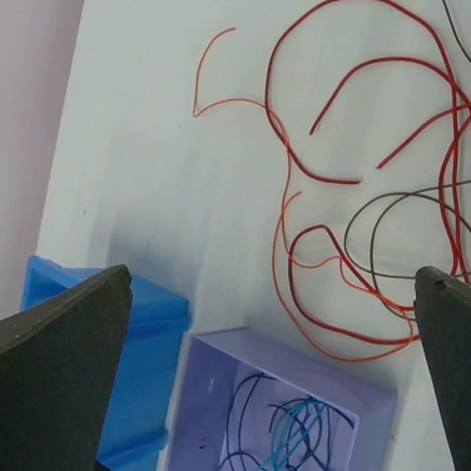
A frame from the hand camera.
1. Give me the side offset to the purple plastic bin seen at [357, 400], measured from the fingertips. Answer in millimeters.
right by 62 mm
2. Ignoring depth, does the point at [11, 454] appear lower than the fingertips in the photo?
yes
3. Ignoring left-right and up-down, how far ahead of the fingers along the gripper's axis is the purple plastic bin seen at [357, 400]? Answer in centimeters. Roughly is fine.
4 cm
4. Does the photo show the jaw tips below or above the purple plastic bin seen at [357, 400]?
above
